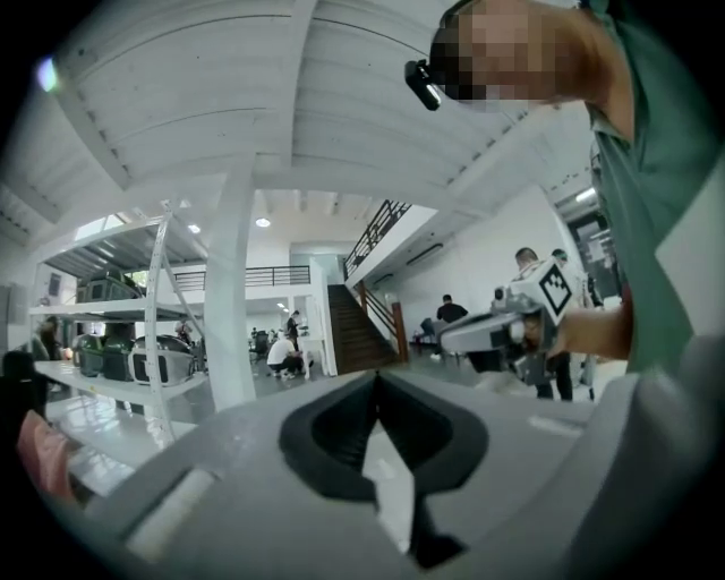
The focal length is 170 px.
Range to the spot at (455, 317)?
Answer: The camera is 2.72 m from the spot at (455, 317).
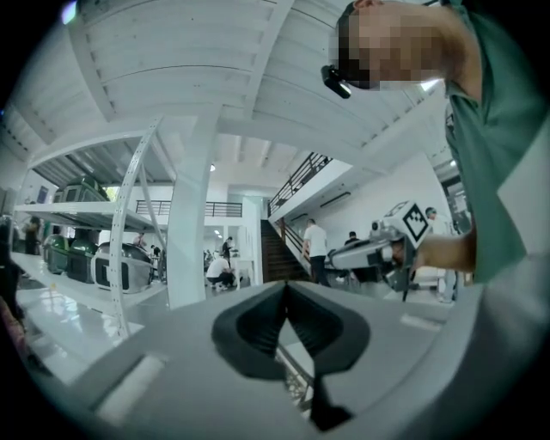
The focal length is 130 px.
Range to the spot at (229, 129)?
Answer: The camera is 1.30 m from the spot at (229, 129).
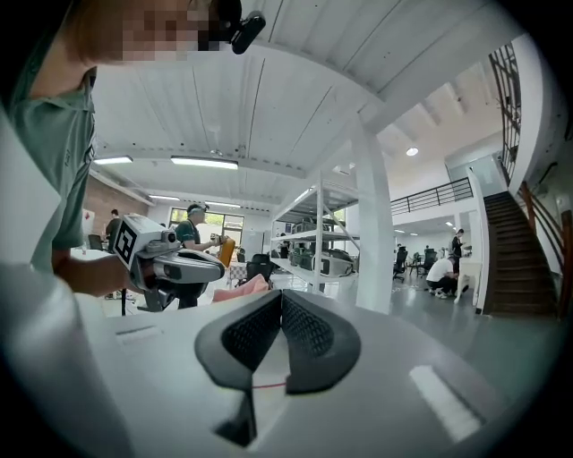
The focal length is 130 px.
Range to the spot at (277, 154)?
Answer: The camera is 2.28 m from the spot at (277, 154).
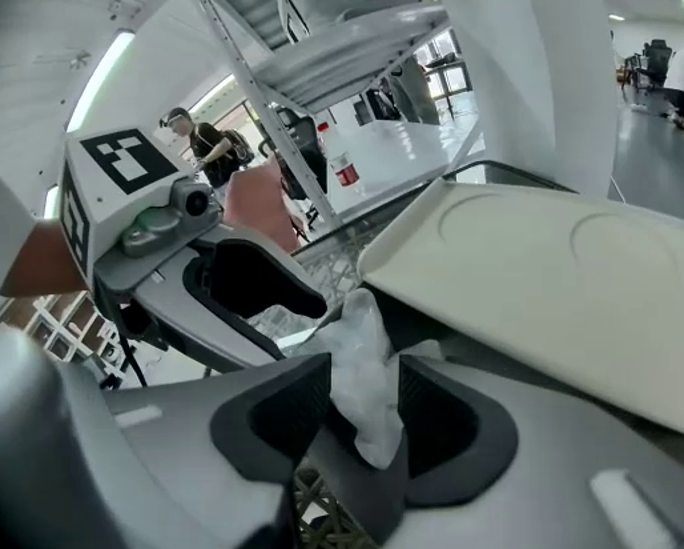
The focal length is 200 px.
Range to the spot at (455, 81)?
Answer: The camera is 2.18 m from the spot at (455, 81).
